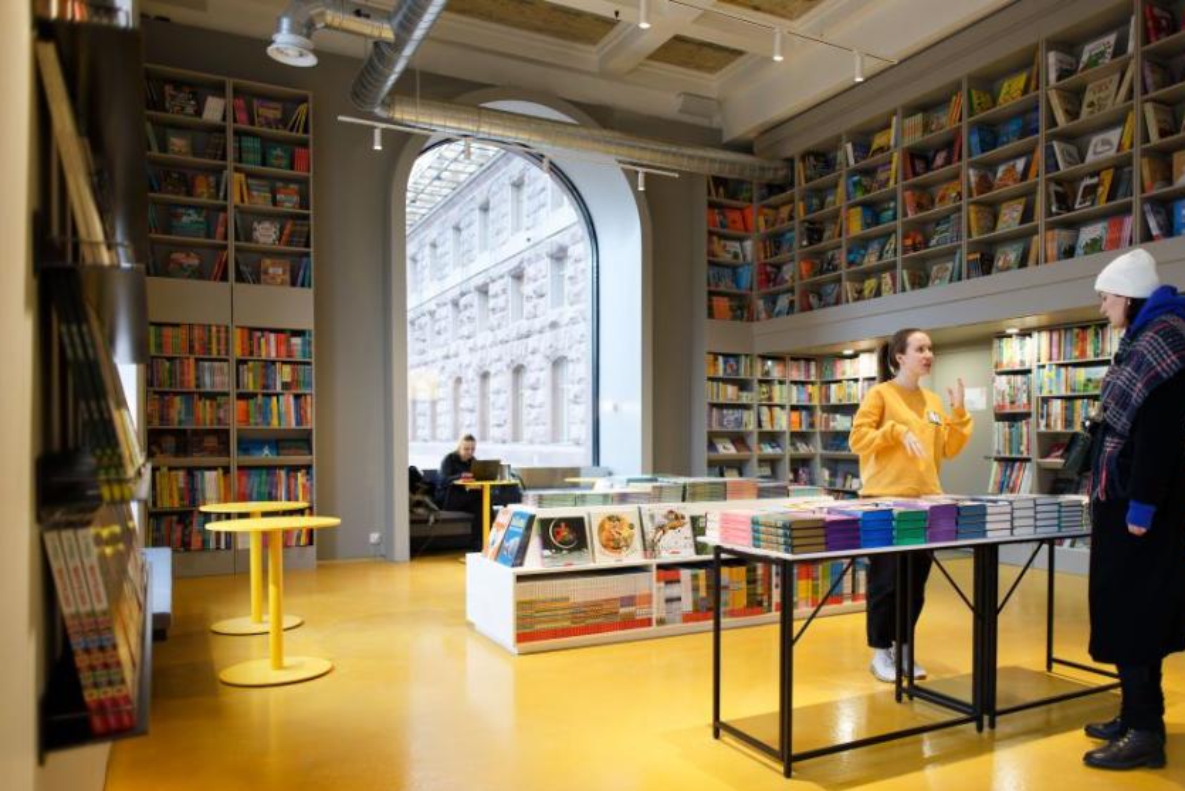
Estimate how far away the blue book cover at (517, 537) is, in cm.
519.1
